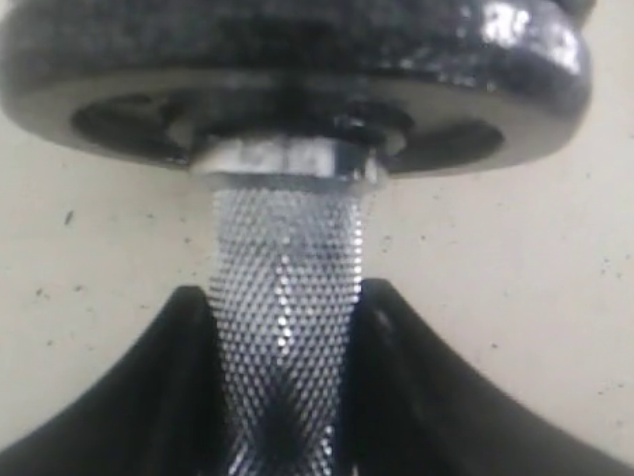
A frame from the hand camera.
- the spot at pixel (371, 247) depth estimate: 6.8 in
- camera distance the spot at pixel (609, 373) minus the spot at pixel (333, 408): 2.8 in
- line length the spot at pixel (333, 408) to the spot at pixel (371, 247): 2.8 in
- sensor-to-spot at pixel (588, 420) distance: 7.0 in
